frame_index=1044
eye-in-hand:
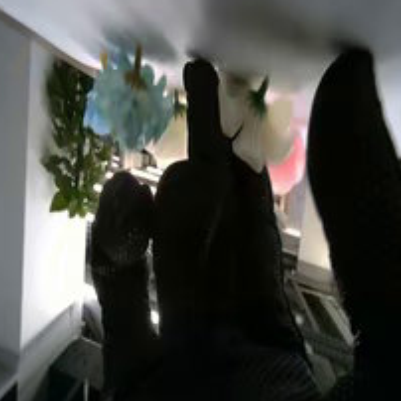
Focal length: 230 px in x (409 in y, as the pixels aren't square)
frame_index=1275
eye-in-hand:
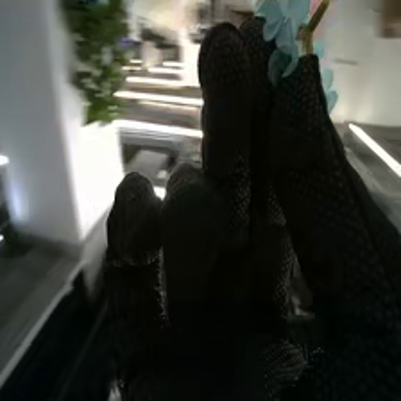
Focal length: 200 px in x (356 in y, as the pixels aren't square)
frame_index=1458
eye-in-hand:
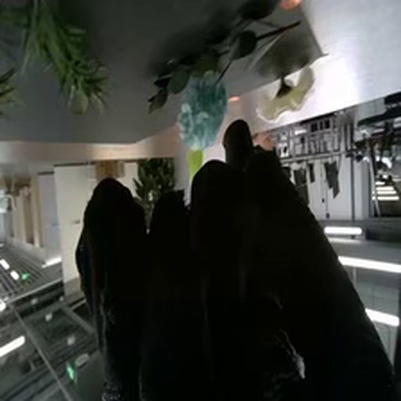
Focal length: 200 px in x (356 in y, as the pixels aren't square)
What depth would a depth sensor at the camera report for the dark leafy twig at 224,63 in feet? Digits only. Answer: 0.4
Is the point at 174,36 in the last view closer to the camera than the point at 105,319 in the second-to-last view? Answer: Yes.
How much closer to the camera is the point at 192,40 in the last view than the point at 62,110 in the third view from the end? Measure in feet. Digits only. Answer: 8.8
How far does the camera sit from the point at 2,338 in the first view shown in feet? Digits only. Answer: 8.3
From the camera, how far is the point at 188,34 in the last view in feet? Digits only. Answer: 0.4
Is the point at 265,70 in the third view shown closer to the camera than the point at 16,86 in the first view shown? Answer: Yes.
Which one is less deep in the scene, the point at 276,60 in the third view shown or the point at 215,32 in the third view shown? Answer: point at 215,32 in the third view shown
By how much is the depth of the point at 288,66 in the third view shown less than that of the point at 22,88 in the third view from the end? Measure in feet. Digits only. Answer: 7.5
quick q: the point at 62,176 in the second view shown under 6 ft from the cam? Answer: No.
